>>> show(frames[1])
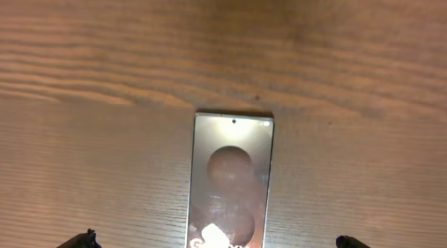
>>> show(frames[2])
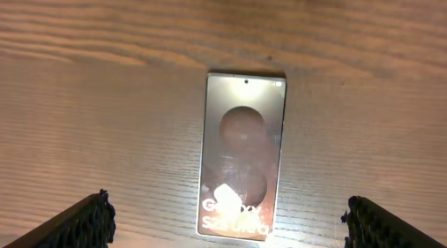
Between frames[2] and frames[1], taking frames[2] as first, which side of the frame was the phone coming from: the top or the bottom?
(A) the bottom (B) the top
(B) the top
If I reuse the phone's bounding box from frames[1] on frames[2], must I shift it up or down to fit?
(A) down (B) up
(B) up
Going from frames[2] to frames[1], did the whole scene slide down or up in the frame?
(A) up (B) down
(B) down
